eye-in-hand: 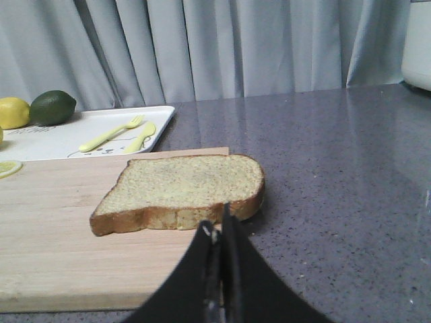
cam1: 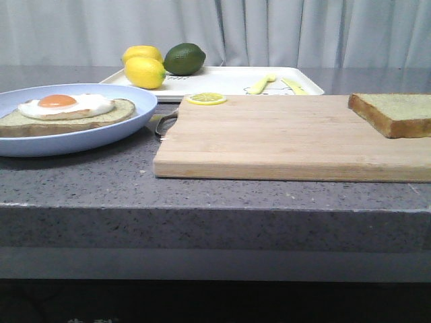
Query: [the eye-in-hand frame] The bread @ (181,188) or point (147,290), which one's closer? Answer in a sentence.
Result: Between the bread @ (181,188) and point (147,290), the nearer to the camera turns out to be point (147,290).
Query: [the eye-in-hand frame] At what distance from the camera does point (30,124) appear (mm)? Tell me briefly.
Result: The camera is separated from point (30,124) by 677 mm.
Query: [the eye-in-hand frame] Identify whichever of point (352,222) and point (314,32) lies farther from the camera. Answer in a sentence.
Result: Comparing point (352,222) with point (314,32), the object at greater depth is point (314,32).
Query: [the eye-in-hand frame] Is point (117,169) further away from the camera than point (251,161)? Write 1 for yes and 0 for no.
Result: 1
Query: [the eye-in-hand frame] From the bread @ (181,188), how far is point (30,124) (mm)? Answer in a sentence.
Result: Measured in 3D, the distance from the bread @ (181,188) to point (30,124) is 522 mm.
